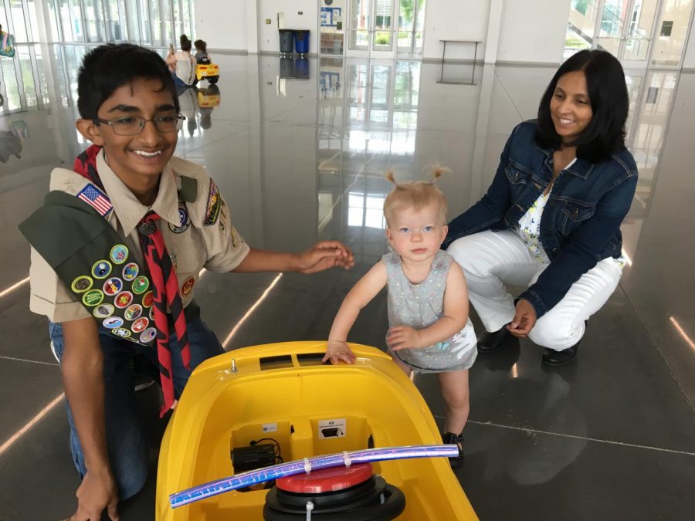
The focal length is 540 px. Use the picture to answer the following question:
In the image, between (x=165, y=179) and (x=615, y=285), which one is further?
(x=615, y=285)

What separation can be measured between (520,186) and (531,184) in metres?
0.07

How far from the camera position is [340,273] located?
2717 mm

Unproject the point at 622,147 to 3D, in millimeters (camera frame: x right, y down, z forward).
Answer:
(943, -390, 1845)

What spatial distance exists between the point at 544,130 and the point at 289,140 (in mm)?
3759

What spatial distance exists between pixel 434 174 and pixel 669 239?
2646 millimetres

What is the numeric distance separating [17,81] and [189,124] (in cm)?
505

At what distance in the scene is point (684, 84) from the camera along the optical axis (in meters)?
12.2

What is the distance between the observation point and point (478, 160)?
4.84 metres

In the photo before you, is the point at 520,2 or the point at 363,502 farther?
the point at 520,2

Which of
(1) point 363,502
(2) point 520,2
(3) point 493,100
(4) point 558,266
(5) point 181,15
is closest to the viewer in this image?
(1) point 363,502

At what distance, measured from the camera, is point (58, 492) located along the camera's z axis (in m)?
1.40

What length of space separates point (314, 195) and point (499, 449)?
255cm

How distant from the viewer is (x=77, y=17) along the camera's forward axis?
19.4 m

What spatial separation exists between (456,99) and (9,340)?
25.4ft

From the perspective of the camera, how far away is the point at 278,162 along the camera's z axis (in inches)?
181

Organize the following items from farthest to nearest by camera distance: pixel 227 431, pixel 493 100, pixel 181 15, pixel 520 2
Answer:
pixel 181 15, pixel 520 2, pixel 493 100, pixel 227 431

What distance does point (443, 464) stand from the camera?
3.31ft

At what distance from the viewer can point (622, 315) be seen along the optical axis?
7.84ft

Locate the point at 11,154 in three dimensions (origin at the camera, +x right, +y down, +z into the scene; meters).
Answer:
(-2.93, -0.92, 4.68)

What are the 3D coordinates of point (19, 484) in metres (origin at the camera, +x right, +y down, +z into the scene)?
(-0.87, 0.59, 1.42)

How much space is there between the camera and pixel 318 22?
16.8m

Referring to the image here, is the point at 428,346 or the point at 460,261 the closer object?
the point at 428,346
